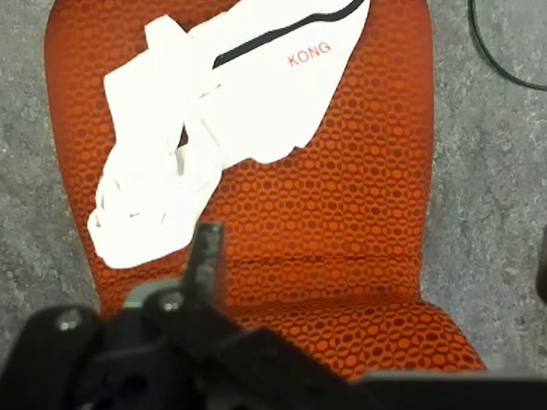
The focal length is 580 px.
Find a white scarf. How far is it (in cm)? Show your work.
Position in the image: (241, 99)
Endpoints: (154, 19), (273, 162)
Apparent size = sqrt((273 - 154)**2 + (162 - 19)**2) = 186 px
Actual size ~ 23.6 cm
Distance from the camera = focal length * actual size / apparent size = 580 * 23.6 / 186 = 73.6 cm
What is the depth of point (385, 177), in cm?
77.6
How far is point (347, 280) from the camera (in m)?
0.812
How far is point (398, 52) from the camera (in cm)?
73.0
